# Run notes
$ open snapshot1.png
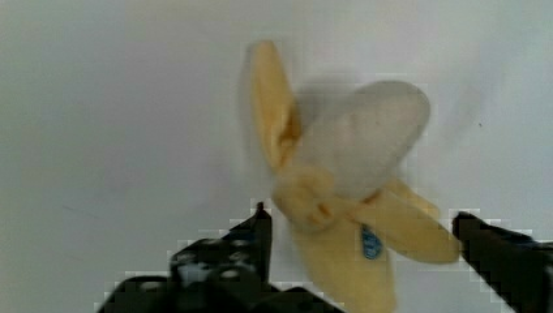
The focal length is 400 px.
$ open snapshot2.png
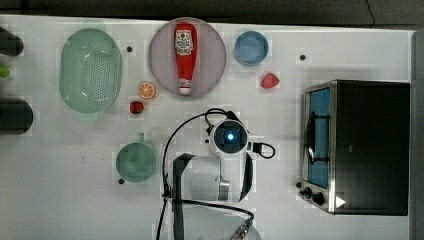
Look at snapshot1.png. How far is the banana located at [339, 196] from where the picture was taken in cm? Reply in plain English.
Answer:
Looks like 16.5 centimeters.
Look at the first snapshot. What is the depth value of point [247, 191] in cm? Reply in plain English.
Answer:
Approximately 18.1 centimeters.
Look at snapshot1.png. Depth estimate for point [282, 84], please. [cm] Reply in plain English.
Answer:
Somewhere near 17.3 centimeters.
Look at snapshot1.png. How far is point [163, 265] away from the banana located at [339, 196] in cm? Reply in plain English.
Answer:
Roughly 8.4 centimeters.
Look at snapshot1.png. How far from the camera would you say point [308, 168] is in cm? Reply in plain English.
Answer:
The camera is 16.5 centimeters from point [308, 168].
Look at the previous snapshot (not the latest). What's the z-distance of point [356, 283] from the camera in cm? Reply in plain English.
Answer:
I'd say 17.2 centimeters.
